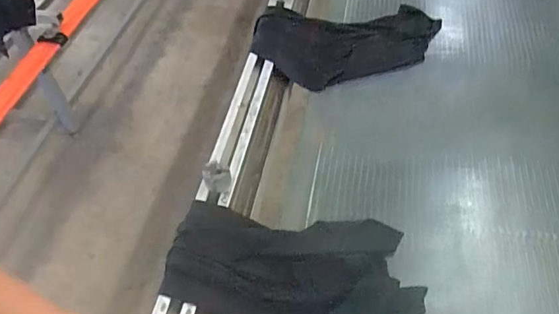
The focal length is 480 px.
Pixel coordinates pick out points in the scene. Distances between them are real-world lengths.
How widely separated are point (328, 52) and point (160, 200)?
99.8 centimetres

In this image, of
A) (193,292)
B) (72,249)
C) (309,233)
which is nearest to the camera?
(193,292)

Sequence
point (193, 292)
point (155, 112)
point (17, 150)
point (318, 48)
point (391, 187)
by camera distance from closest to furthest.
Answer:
point (193, 292) < point (391, 187) < point (318, 48) < point (17, 150) < point (155, 112)

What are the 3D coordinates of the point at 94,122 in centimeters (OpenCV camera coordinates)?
(-75.2, -14.0, 198.5)

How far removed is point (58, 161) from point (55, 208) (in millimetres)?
183

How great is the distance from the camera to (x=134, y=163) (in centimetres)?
182.6

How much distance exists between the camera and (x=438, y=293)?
0.590 m

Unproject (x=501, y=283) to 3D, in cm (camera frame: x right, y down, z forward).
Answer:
(28.9, 16.4, 59.8)

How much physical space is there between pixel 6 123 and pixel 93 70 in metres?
0.426

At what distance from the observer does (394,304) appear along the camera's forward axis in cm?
58.4

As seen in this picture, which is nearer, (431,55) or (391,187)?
(391,187)

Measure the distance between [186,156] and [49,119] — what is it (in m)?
0.522

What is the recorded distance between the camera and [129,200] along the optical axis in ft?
5.574

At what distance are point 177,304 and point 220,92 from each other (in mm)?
1424

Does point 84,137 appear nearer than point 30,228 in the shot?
No

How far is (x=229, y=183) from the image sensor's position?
0.682m

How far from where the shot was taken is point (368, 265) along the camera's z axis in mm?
617

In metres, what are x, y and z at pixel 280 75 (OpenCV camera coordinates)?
(0.003, -0.152, 0.894)

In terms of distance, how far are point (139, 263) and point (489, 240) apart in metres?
1.223

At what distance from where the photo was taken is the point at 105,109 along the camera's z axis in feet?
6.719

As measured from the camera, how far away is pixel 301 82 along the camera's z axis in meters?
0.895

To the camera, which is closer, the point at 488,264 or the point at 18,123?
the point at 488,264

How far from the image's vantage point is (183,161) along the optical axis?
5.878 feet
